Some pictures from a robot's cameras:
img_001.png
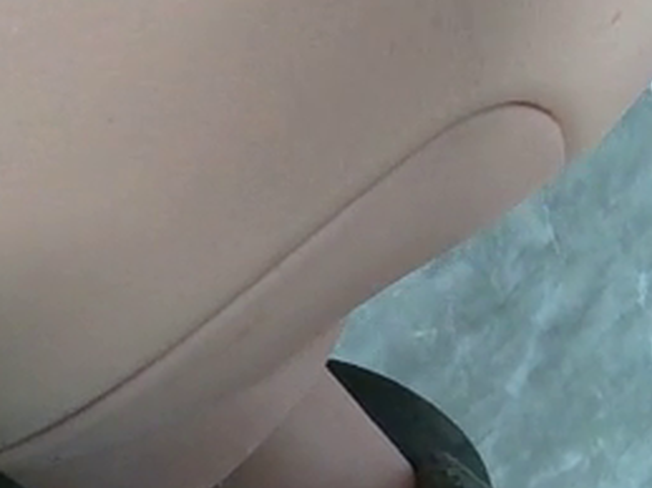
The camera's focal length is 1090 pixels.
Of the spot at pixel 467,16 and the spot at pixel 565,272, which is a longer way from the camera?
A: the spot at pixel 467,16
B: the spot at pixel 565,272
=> B
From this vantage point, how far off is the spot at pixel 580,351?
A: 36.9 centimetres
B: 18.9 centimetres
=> A
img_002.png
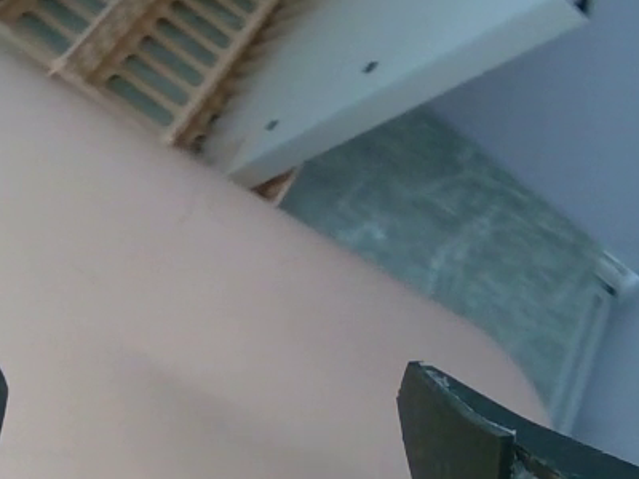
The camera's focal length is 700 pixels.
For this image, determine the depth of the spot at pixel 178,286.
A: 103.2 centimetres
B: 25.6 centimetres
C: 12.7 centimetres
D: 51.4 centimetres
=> B
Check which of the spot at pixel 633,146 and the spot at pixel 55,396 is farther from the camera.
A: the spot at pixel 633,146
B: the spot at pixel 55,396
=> A
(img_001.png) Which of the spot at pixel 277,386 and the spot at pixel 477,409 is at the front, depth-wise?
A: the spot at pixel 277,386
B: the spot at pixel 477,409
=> A
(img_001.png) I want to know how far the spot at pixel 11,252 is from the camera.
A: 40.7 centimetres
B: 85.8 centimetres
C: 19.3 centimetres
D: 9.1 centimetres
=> D
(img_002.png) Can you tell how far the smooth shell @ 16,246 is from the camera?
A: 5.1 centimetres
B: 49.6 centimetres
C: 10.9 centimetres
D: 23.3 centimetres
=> D
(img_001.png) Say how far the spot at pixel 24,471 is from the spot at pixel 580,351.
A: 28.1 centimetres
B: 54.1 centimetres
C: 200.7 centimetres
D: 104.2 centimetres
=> A
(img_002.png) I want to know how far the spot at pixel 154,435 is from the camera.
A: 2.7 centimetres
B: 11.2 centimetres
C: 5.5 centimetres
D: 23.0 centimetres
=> D
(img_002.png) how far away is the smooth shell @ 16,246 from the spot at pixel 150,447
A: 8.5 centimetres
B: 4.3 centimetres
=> A
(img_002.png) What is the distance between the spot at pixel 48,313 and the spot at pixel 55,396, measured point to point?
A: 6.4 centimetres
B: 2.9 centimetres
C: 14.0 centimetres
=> B
